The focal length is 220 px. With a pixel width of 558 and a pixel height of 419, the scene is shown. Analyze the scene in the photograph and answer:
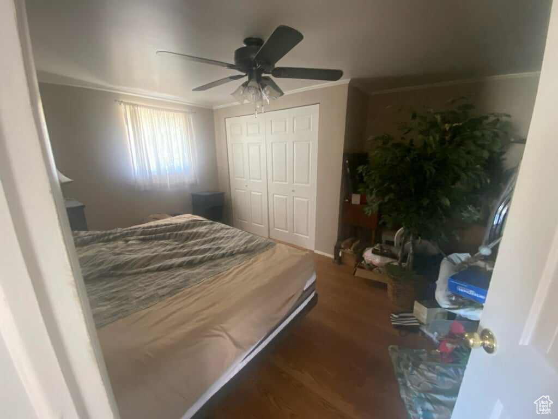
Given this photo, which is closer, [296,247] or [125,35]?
[125,35]

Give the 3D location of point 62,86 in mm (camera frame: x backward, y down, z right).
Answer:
(-2453, -1369, -2412)

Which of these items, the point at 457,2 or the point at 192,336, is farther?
the point at 457,2

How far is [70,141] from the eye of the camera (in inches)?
100

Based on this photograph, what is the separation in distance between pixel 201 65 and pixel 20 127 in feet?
7.23

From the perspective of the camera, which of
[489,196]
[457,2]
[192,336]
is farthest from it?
[489,196]

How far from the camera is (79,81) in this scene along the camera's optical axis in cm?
246

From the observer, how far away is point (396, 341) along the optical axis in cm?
168

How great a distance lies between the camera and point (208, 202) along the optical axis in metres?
3.64

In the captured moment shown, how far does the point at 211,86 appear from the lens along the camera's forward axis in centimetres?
184

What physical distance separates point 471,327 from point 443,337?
0.20 meters

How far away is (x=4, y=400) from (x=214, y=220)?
11.7 ft

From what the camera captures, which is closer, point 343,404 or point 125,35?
point 343,404

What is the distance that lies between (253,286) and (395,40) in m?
2.01

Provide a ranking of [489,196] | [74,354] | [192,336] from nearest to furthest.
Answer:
[74,354] < [192,336] < [489,196]

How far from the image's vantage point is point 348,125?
264 centimetres

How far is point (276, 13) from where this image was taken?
133cm

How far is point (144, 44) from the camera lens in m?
1.68

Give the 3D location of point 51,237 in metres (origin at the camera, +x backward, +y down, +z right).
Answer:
(-0.30, 0.04, -0.31)

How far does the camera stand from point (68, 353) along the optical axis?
1.09ft

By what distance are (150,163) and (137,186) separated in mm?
378

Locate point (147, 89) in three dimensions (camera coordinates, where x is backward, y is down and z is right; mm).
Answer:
(-2824, -1534, -1680)

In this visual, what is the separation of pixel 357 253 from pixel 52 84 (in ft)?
12.9
